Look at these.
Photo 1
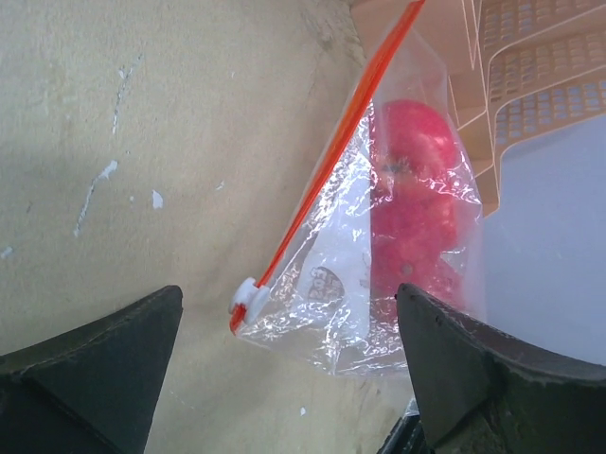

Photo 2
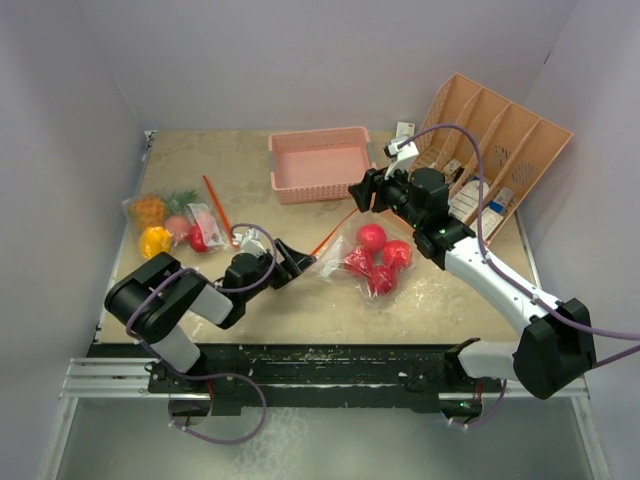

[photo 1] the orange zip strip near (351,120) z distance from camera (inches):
7.7
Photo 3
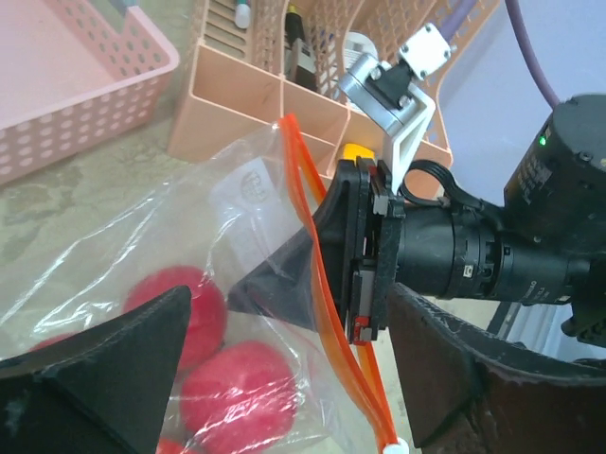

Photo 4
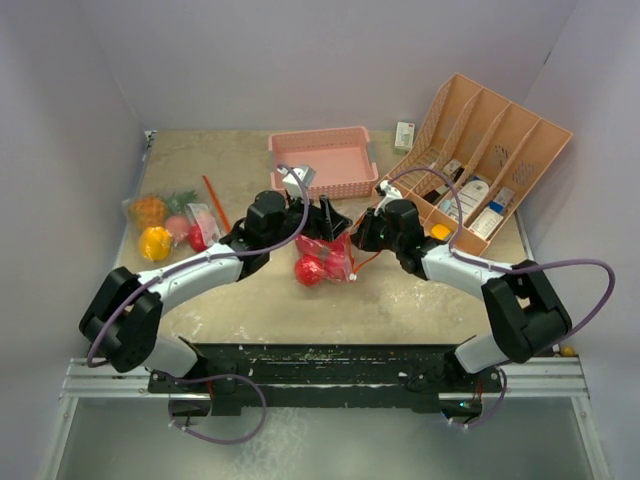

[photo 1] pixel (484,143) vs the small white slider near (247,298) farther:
pixel (484,143)
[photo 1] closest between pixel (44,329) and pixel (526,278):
pixel (44,329)
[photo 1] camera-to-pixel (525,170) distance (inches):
25.5
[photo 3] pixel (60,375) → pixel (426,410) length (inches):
3.5
